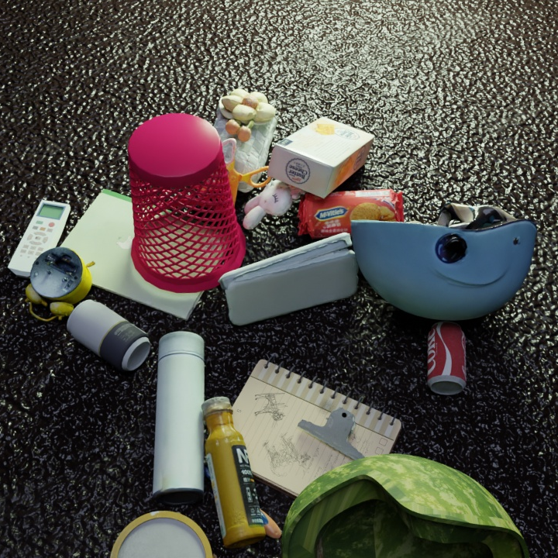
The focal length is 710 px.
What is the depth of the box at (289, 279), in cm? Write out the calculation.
Opposite edges: (226, 298), (356, 262)
Actual size ≈ 20.3 cm
Apparent size = √((356 - 226)² + (298 - 262)²) = 135 px
Distance from the camera = focal length · actual size / apparent size = 710 · 20.3 / 135 = 106.8 cm
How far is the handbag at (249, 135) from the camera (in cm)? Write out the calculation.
Opposite edges: (242, 88), (242, 173)
Actual size ≈ 14.6 cm
Apparent size = 173 - 88 = 85 px
Distance from the camera = focal length · actual size / apparent size = 710 · 14.6 / 85 = 122.0 cm
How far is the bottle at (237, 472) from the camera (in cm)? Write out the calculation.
Opposite edges: (217, 396), (248, 545)
Actual size ≈ 19.5 cm
Apparent size = √((248 - 217)² + (545 - 396)²) = 152 px
Distance from the camera = focal length · actual size / apparent size = 710 · 19.5 / 152 = 91.1 cm
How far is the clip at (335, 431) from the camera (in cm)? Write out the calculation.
Opposite edges: (301, 420), (362, 458)
Actual size ≈ 9.6 cm
Apparent size = √((362 - 301)² + (458 - 420)²) = 72 px
Distance from the camera = focal length · actual size / apparent size = 710 · 9.6 / 72 = 94.7 cm
